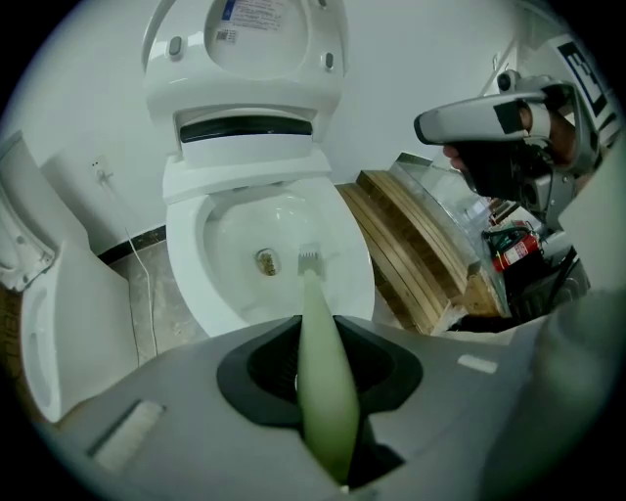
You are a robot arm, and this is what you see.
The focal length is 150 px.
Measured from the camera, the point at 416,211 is 85.6 cm away.
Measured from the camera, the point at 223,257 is 33.4 cm away.
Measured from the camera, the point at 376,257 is 72.5 cm away.
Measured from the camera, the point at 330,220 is 35.2 cm away.
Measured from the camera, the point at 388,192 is 88.0 cm away.
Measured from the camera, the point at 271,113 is 25.3 cm away.
